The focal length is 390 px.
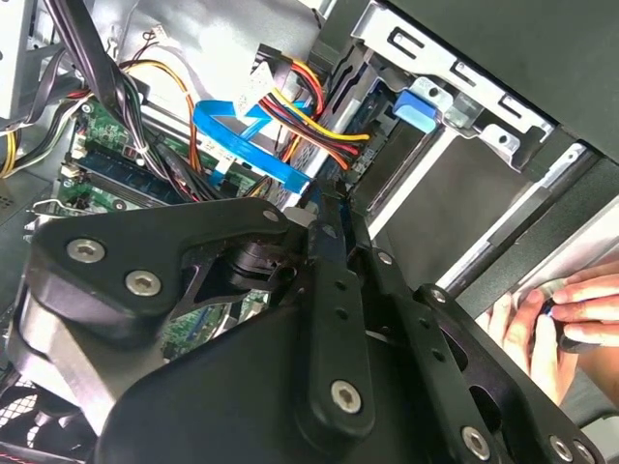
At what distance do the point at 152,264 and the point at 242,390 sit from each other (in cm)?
3.0

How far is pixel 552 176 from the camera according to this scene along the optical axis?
5.91 inches

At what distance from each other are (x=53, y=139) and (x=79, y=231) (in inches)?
11.21

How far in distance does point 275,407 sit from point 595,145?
14.5 cm

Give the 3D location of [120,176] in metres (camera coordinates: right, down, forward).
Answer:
(-0.142, -0.041, 0.291)

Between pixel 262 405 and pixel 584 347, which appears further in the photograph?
pixel 584 347

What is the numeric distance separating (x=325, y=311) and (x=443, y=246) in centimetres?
15.6

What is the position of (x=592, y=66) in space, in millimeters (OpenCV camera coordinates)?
(92, -53, 123)

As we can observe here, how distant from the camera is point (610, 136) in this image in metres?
0.135

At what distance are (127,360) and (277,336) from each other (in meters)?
0.028

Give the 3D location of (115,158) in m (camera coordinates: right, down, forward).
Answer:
(-0.151, -0.057, 0.299)

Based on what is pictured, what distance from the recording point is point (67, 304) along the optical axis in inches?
2.52

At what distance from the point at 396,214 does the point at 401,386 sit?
23.2cm

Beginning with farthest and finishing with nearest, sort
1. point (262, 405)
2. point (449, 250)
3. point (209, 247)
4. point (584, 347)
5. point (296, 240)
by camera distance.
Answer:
point (584, 347) → point (449, 250) → point (296, 240) → point (209, 247) → point (262, 405)

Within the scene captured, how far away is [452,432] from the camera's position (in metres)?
0.064

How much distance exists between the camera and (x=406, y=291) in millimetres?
115

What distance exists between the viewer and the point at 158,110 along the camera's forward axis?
0.974 ft

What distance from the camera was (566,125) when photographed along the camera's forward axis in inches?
5.26

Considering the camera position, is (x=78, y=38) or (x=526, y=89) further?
(x=78, y=38)

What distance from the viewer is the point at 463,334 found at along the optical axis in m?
0.106

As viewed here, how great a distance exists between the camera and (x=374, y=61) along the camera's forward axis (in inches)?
6.34

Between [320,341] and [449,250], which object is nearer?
[320,341]

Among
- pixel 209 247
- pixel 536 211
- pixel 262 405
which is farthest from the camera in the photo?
pixel 536 211
